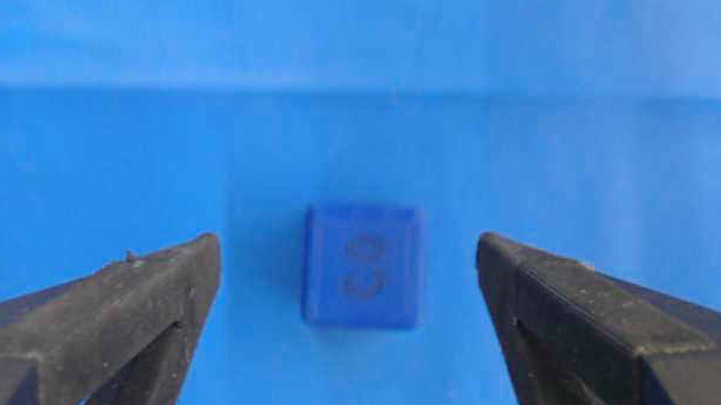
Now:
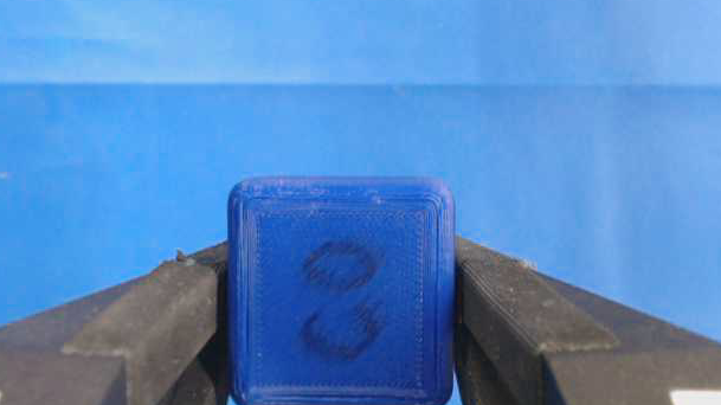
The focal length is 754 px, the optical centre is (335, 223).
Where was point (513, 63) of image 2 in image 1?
[522, 71]
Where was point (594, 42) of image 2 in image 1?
[611, 48]
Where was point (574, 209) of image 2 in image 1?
[587, 232]
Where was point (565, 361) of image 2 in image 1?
on the gripper
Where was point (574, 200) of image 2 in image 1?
[587, 222]
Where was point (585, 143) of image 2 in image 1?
[600, 160]
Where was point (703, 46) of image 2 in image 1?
out of view
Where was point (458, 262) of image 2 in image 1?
on the gripper
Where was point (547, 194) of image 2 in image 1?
[558, 216]
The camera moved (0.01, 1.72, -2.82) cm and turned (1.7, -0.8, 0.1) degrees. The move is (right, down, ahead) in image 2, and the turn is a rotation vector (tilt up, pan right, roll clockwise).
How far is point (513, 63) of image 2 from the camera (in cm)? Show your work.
Same point in image 1: (522, 71)
Lens distortion: small
With the camera's turn undone = (522, 71) rotated by (-1.7, 0.8, -0.1) degrees = (532, 93)
Parallax in y = 93 - 63 = 30 px
Pixels from centre = 93 - 223 = -130 px
Depth = (focal length * move down - pixels from centre * move ahead) / parallax = (754 * 1.72 - (-130) * (-2.82)) / 30 = (1296.88 - 366.6) / 30 = 930.28 / 30 = 31.0 cm
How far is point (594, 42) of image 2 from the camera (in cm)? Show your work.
Same point in image 1: (611, 48)
Lens distortion: small
With the camera's turn undone = (611, 48) rotated by (-1.7, 0.8, -0.1) degrees = (621, 70)
Parallax in y = 70 - 42 = 28 px
Pixels from centre = 70 - 223 = -153 px
Depth = (focal length * move down - pixels from centre * move ahead) / parallax = (754 * 1.72 - (-153) * (-2.82)) / 28 = (1296.88 - 431.46) / 28 = 865.42 / 28 = 30.9 cm
